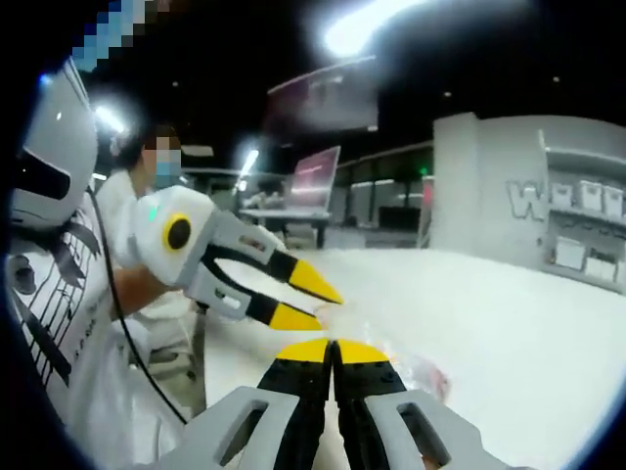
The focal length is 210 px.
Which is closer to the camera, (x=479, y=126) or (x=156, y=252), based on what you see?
(x=156, y=252)

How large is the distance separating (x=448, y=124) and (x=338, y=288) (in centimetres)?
345.4

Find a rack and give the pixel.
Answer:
(583,228)

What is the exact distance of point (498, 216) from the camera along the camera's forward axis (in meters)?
2.02

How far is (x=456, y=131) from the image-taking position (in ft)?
7.85

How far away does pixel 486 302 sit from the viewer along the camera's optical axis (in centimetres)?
30.5

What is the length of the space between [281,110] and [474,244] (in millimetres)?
2817

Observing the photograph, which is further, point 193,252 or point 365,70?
point 365,70

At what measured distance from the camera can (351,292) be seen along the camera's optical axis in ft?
1.18

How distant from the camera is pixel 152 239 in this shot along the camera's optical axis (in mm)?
103

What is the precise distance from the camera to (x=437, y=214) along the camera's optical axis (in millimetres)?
2832

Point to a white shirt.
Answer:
(59, 294)

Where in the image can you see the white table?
[518,323]

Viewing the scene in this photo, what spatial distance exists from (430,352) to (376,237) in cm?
236.4

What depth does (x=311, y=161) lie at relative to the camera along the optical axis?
0.85 m

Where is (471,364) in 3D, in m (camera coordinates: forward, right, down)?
(0.143, 0.148, 0.124)

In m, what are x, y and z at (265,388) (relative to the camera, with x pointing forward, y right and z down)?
(0.063, -0.024, 0.056)

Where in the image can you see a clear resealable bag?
(427,377)

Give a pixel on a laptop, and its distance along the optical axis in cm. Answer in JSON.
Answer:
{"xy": [313, 180], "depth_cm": 80.4}

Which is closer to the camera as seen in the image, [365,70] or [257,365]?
[257,365]

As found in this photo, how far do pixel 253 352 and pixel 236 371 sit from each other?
32 millimetres

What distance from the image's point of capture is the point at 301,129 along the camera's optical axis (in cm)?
76.4
